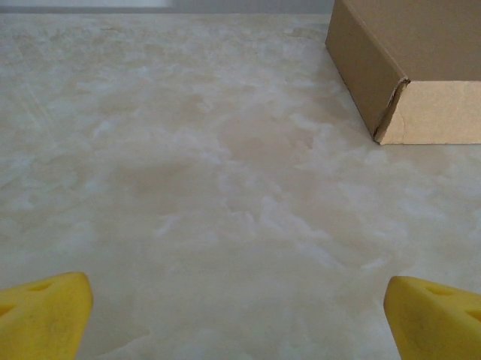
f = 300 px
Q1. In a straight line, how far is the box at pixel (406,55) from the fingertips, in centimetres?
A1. 20.4cm.

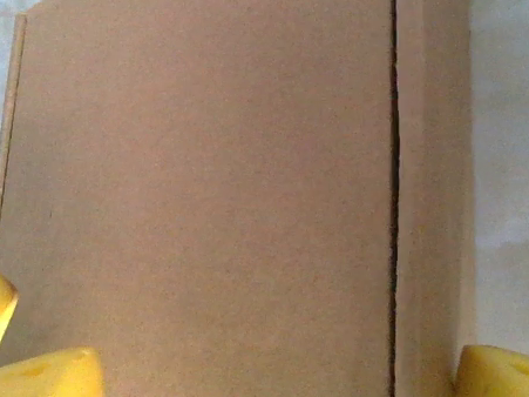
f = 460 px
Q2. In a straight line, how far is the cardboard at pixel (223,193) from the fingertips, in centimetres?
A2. 4.0cm.

